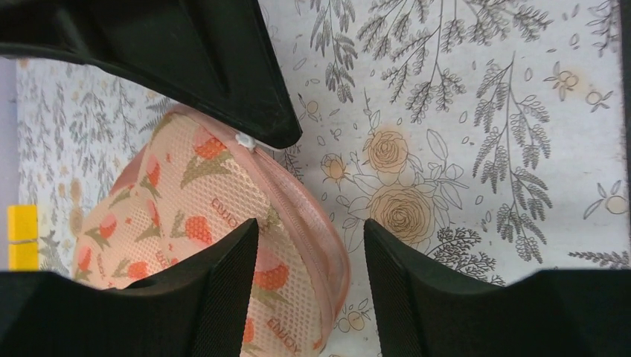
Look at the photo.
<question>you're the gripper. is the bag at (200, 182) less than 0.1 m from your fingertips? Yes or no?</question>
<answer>Yes</answer>
